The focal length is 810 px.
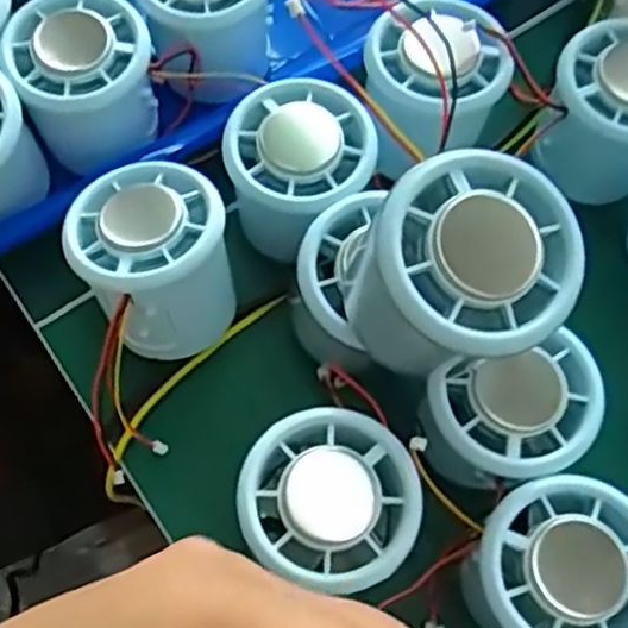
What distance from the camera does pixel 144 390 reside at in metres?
0.317

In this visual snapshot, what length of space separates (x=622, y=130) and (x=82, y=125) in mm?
209

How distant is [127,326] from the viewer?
0.960 feet

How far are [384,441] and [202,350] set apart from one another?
0.091 m

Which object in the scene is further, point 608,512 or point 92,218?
point 92,218

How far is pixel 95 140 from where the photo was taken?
334 millimetres

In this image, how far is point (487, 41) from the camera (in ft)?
1.057

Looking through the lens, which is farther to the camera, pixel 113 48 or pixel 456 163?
pixel 113 48

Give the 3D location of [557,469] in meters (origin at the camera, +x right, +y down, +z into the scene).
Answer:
(0.078, 0.050, 0.265)

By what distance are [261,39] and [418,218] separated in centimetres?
17.6

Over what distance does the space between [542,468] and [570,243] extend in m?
0.078

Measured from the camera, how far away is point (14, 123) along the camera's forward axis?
29.6 cm

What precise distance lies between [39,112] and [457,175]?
164 millimetres

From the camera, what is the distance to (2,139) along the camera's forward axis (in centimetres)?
29.4

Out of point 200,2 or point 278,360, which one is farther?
point 278,360

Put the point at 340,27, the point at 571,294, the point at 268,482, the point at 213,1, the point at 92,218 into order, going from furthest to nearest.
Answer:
the point at 340,27 → the point at 213,1 → the point at 92,218 → the point at 268,482 → the point at 571,294

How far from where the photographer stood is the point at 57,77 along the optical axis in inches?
11.96

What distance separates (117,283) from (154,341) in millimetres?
39

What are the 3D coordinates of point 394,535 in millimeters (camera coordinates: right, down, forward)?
(25, 69, 254)

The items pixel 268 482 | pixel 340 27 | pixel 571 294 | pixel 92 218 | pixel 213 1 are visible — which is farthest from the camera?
pixel 340 27

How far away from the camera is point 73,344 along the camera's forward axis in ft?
1.123

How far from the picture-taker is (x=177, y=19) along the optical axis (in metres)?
0.316

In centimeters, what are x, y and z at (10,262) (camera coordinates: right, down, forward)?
(-12.0, -2.0, 31.8)
